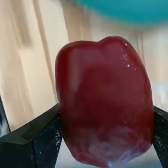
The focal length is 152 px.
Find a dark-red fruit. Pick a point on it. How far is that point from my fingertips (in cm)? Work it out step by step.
Where the fingertips would meet: at (106, 110), depth ~ 10.9 cm
Dark-red fruit: at (103, 97), depth ~ 8.1 cm
Forward = object depth - fingertip depth = 8.1 - 10.9 = -2.8 cm
Right of the fingertips ~ -0.4 cm
Down from the fingertips ~ -1.1 cm
Straight-line distance = sqrt(forward**2 + right**2 + down**2) = sqrt((-2.8)**2 + (-0.4)**2 + (-1.1)**2) = 3.0 cm
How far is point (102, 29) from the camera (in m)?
0.22
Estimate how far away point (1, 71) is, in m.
0.25
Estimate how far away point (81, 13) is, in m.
0.22
